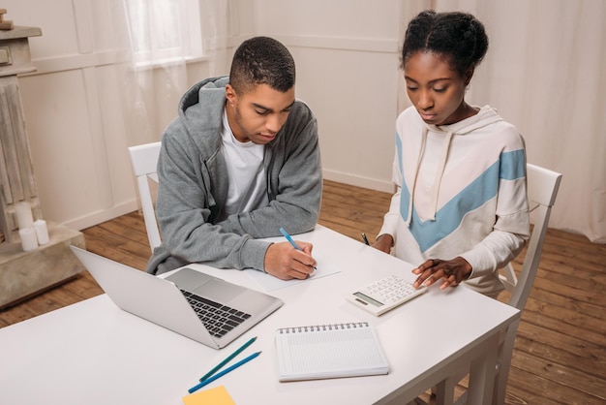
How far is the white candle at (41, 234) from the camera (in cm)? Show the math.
Opposite edges: (39, 219), (44, 244)
Real size across the line of sight ≈ 11.6 cm
Apparent size = √((44 - 39)² + (244 - 219)²) = 25 px
Focal length ≈ 590 px
Distance from the camera = focal length × real size / apparent size = 590 × 11.6 / 25 = 273.8 cm
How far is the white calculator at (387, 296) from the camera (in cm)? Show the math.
Opposite edges: (347, 299), (427, 288)
Real size across the line of sight ≈ 16.1 cm
Apparent size = √((427 - 347)² + (299 - 288)²) = 81 px
Distance from the camera = focal length × real size / apparent size = 590 × 16.1 / 81 = 117.3 cm
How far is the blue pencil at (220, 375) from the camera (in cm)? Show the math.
Opposite edges: (188, 392), (261, 351)
Real size across the line of sight ≈ 13.6 cm
Apparent size = √((261 - 188)² + (392 - 351)²) = 84 px
Distance from the camera = focal length × real size / apparent size = 590 × 13.6 / 84 = 95.5 cm
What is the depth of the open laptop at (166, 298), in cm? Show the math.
Opposite edges: (69, 247), (268, 316)
Real size across the line of sight ≈ 38.9 cm
Apparent size = √((268 - 69)² + (316 - 247)²) = 211 px
Distance from the camera = focal length × real size / apparent size = 590 × 38.9 / 211 = 108.8 cm
